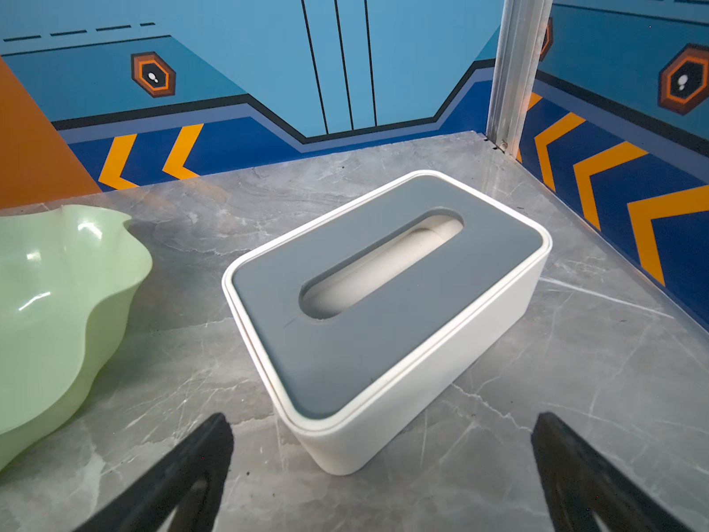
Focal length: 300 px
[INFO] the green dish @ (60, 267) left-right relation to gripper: left
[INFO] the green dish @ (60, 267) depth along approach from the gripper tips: 156 millimetres
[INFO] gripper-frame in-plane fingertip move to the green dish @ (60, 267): left by 263 millimetres, then down by 28 millimetres
